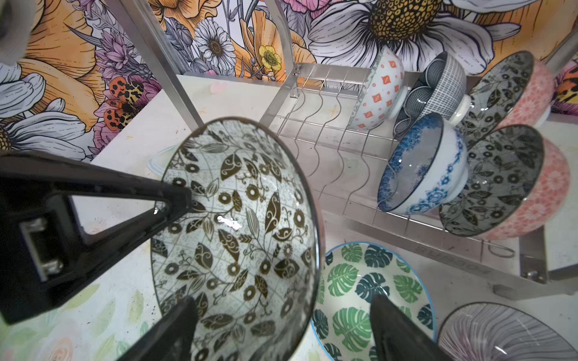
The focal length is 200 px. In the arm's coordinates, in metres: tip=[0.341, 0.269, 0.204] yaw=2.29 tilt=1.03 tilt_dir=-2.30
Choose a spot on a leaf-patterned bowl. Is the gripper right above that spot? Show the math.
Leaf-patterned bowl: at (364, 271)
Where the gripper would land: (287, 308)
Offset right in the picture: about 0.071 m
Offset up in the picture: about 0.046 m
Picture right, in the arm's axes = (cos(yaw), sin(yaw)) = (cos(2.29), sin(2.29)) = (-0.659, 0.752)
Picture up, in the arm's axes = (-sin(yaw), cos(yaw)) = (-0.752, -0.659)
Move = offset right * picture right + offset up * picture up = 0.071 * (-0.659, 0.752) + 0.046 * (-0.752, -0.659) = (-0.081, 0.023) m
Goal = tip + move = (0.341, 0.269) + (-0.081, 0.023) = (0.260, 0.292) m
Length of the move = sqrt((-0.081)^2 + 0.023^2) = 0.084 m
Lined up (within 0.02 m)? 0.084 >= 0.02, so no
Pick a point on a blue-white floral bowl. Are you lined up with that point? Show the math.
Blue-white floral bowl: at (424, 178)
Where the gripper would land: (287, 308)
Offset right in the picture: about 0.123 m
Offset up in the picture: about 0.101 m
Picture right, in the arm's axes = (cos(yaw), sin(yaw)) = (cos(2.29), sin(2.29)) = (-0.659, 0.752)
Picture up, in the arm's axes = (-sin(yaw), cos(yaw)) = (-0.752, -0.659)
Move = offset right * picture right + offset up * picture up = 0.123 * (-0.659, 0.752) + 0.101 * (-0.752, -0.659) = (-0.157, 0.026) m
Goal = tip + move = (0.341, 0.269) + (-0.157, 0.026) = (0.184, 0.295) m
Length of the move = sqrt((-0.157)^2 + 0.026^2) = 0.159 m
Lined up (within 0.02 m)? 0.159 >= 0.02, so no
